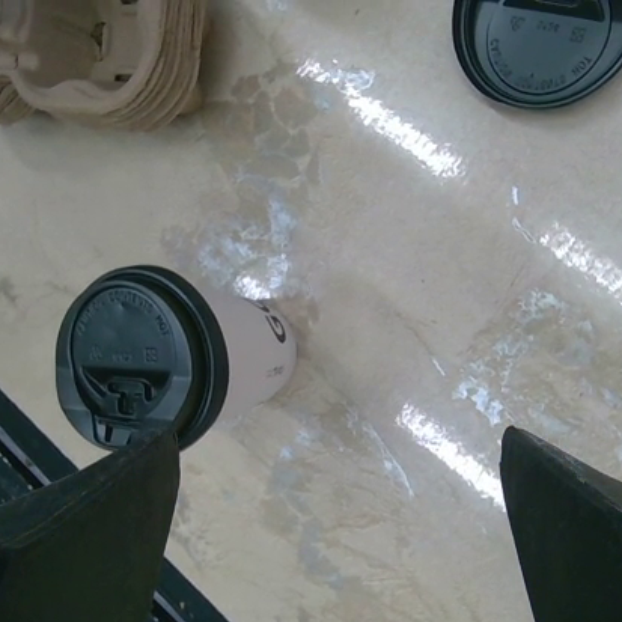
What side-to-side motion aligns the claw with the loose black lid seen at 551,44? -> Right by 10.5 cm
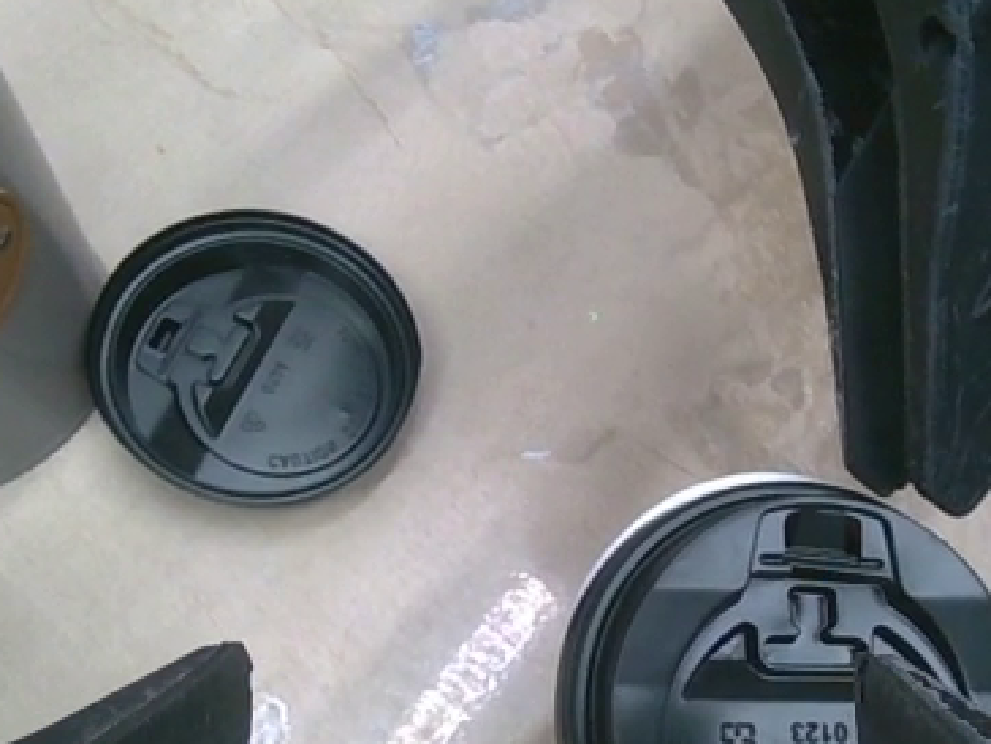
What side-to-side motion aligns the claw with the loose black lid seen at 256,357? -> Left by 9.6 cm
